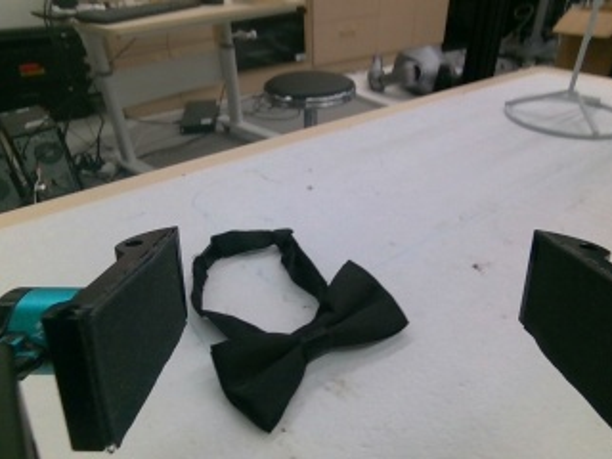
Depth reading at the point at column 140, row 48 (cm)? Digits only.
213.9

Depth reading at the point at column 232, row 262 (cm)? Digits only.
28.3

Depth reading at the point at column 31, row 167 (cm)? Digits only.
143.8

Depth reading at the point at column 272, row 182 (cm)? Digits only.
37.5

